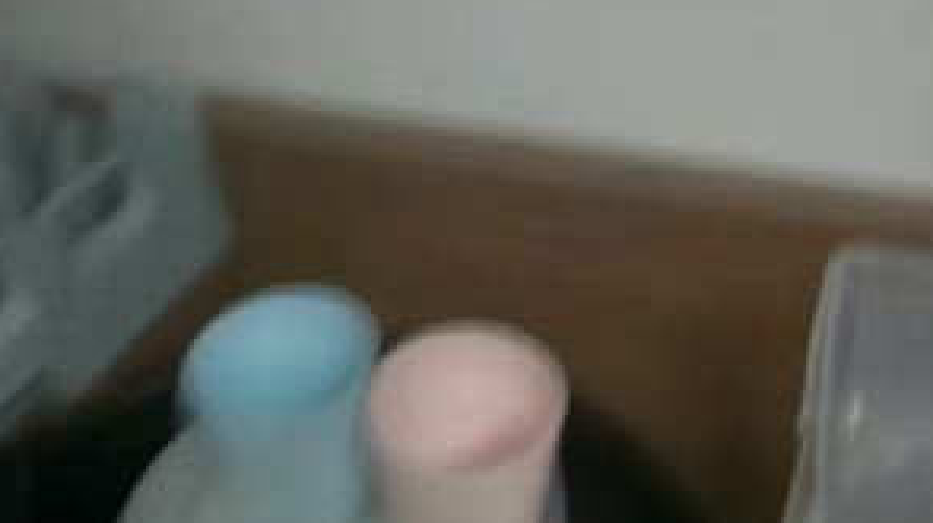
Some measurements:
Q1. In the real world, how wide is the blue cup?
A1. 74mm

